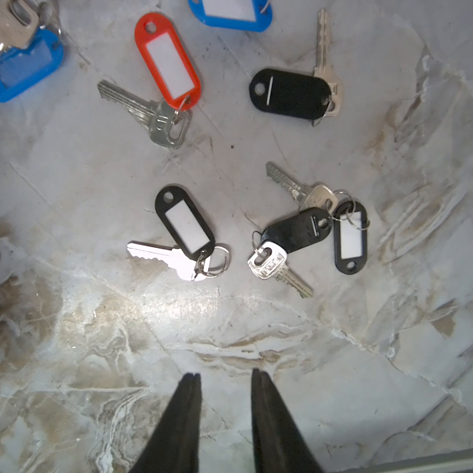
Q: Give the lateral move that would center the gripper on the black-tagged key at <186, 222>.
(A) right by 3 cm (B) left by 3 cm
A: B
Q: wrist camera vertical offset from the gripper's centerline to the black-tagged key at <186, 222>
(A) down by 2 cm (B) up by 2 cm
A: B
Q: Looking down the gripper's axis, how far ahead of the tips is the black-tagged key at <186, 222>?
(A) 19 cm (B) 9 cm (C) 40 cm (D) 4 cm
A: B
